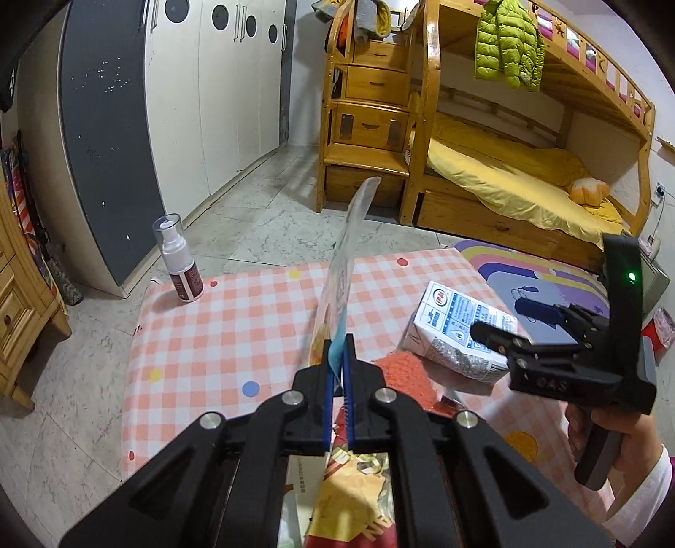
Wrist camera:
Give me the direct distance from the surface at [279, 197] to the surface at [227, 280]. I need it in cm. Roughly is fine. Roughly 124 cm.
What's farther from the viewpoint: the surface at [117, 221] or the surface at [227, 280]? The surface at [117, 221].
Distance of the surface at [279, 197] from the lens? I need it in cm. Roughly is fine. Roughly 140 cm.
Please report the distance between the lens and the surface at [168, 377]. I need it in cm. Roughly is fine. Roughly 19 cm.
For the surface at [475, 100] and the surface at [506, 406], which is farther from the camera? The surface at [475, 100].
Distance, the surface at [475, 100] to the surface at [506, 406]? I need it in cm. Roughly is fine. Roughly 265 cm.
